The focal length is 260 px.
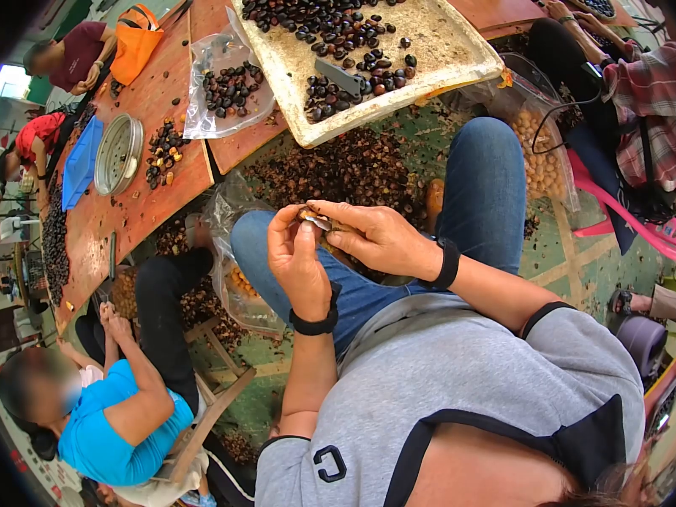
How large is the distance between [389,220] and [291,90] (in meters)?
0.349

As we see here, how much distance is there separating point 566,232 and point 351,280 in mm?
854

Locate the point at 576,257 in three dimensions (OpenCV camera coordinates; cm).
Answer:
(91.3, 1.1, 68.2)

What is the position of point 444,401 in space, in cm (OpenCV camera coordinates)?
(9.7, 13.7, 19.7)

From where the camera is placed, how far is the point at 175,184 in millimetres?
485

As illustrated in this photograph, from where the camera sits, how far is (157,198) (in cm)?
50.3

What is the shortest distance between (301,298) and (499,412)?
246 millimetres

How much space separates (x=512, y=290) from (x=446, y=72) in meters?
0.403

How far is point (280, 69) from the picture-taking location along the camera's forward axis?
42.5 centimetres

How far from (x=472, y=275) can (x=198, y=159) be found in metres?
0.546

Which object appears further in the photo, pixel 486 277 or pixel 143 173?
pixel 143 173

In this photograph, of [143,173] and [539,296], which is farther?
[143,173]

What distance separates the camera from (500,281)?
28.6 centimetres

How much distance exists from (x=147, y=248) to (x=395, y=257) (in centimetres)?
127.7

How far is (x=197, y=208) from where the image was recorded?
0.899 metres

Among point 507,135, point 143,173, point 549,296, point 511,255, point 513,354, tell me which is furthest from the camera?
point 143,173

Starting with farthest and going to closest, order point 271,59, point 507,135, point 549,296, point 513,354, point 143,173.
point 143,173
point 271,59
point 507,135
point 549,296
point 513,354

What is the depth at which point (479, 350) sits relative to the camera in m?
0.213

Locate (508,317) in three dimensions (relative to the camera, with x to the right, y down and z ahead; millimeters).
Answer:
(229, 87, 288)

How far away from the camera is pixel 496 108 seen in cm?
55.4

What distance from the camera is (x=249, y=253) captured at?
0.448 m

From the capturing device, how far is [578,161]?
44.0cm

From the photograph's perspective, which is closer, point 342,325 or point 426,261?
point 426,261
